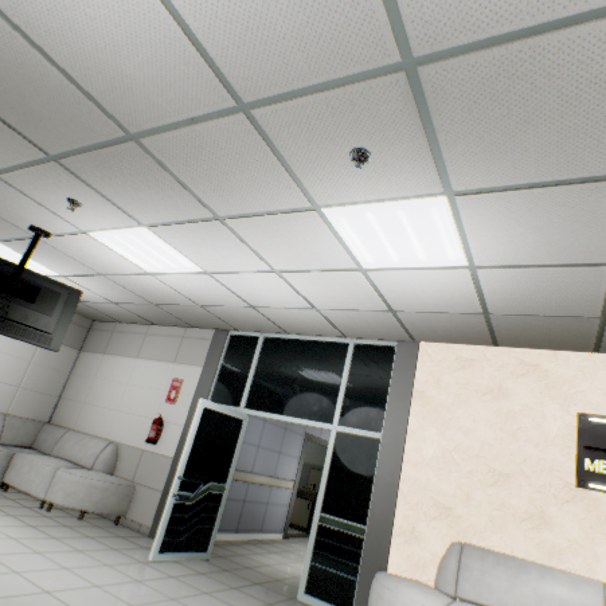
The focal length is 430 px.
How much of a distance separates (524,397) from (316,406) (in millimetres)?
2654

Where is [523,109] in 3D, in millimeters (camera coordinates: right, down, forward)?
(1097, -960, 2125)

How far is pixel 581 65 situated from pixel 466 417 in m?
4.01

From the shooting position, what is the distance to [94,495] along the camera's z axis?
6.41 m

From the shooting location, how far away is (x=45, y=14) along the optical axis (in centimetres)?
229

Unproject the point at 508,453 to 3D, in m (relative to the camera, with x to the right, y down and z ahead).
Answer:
(2.25, 1.65, 4.65)

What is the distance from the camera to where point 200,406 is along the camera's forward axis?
5803 mm

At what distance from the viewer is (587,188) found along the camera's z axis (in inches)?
98.4

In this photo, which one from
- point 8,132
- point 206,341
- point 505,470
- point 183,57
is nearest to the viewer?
point 183,57

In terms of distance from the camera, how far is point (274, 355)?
6765mm

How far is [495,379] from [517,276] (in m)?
1.91

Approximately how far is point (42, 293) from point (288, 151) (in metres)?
4.05

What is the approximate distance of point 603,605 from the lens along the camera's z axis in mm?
3645

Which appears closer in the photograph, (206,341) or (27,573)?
(27,573)

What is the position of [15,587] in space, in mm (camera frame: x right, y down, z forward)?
(-2354, 2338, 3549)

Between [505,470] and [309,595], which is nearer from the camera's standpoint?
[505,470]

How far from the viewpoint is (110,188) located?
3.84 m

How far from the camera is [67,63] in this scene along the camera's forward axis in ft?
8.47

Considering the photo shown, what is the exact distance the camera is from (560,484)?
4322 mm

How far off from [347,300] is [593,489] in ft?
10.1

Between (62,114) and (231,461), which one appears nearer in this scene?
(62,114)

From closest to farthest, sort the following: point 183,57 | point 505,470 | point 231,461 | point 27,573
point 183,57
point 27,573
point 505,470
point 231,461

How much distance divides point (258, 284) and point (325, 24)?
336 centimetres
